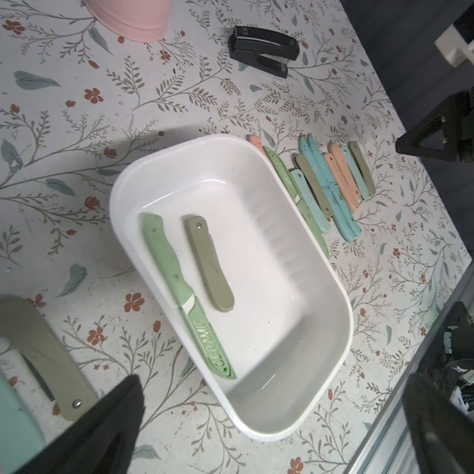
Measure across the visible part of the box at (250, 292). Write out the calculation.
Real span ≈ 24.6 cm
Edges: (163, 150), (317, 401)
Span in pixels = √((317 - 163)² + (401 - 150)²) = 294 px
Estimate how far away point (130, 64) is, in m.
0.30
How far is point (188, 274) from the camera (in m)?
0.27
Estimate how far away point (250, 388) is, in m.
0.27
